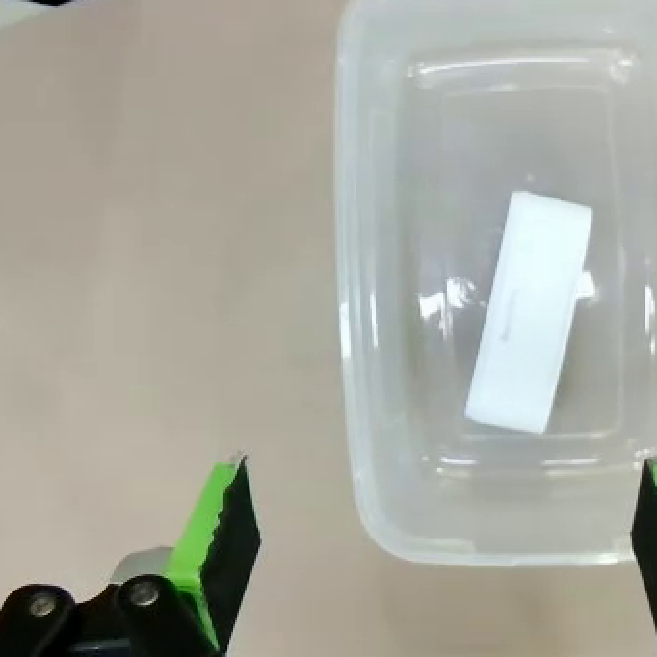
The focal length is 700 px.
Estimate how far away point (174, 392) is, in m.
0.492
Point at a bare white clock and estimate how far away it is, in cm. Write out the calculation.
Pixel: (532, 309)
Edge pixels: (505, 428), (555, 199)
Span in the image = √((555 - 505)² + (428 - 199)²) = 234 px
Real span ≈ 13.3 cm
Distance = focal length × real span / span in the image = 700 × 13.3 / 234 = 39.8 cm
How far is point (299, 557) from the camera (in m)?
0.482
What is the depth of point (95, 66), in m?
0.498
